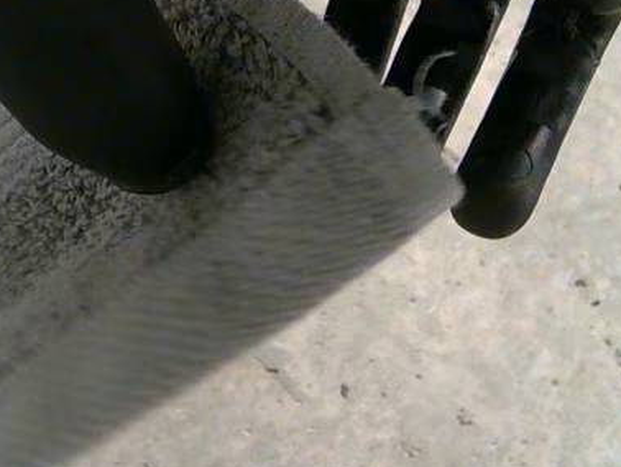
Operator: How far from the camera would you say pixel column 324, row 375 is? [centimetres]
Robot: Roughly 56.0 cm
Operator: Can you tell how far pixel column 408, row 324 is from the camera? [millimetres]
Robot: Roughly 592 mm
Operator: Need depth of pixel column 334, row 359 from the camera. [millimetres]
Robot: Roughly 567 mm
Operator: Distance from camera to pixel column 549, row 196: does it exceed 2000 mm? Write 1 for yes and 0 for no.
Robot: 0
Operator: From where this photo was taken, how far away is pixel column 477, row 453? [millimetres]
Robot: Roughly 563 mm
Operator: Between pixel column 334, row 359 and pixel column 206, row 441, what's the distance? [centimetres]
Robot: Roughly 12.8 cm
